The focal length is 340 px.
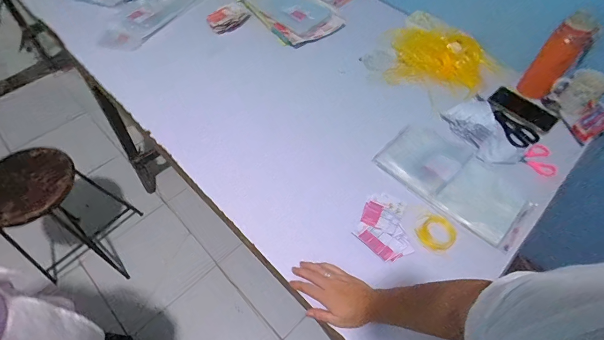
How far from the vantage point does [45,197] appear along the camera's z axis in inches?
40.36

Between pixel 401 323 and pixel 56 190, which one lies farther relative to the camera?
pixel 56 190

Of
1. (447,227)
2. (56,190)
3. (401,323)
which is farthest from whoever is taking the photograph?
(56,190)

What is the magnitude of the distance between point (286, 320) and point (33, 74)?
2011 millimetres

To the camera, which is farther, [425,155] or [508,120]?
[508,120]

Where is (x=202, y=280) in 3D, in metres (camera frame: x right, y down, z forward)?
(-0.401, 0.447, 1.378)

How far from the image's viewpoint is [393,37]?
101.8cm

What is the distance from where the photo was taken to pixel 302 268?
66.7 cm

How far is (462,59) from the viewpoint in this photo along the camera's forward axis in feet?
3.296

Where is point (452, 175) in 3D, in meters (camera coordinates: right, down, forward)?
(0.331, 0.012, 0.753)

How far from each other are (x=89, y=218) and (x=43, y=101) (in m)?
0.815

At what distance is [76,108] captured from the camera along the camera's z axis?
1.868 meters

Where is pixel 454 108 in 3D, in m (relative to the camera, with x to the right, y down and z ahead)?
(0.396, -0.160, 0.886)

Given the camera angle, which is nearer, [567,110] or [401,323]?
[401,323]

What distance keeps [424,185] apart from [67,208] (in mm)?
1455

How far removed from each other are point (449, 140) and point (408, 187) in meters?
0.173

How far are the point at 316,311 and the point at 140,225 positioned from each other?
120.5 centimetres

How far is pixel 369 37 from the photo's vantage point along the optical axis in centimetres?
106.5

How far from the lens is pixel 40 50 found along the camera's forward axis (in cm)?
199.5

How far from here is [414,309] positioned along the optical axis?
0.526 metres

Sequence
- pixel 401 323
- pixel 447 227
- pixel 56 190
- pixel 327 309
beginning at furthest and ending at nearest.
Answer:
pixel 56 190, pixel 447 227, pixel 327 309, pixel 401 323

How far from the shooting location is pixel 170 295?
1.426 metres

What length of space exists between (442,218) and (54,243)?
5.123 ft
